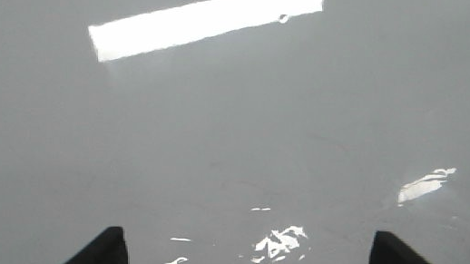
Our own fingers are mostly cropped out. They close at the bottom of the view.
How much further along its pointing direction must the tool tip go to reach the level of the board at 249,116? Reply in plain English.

About 5 inches, forward only.

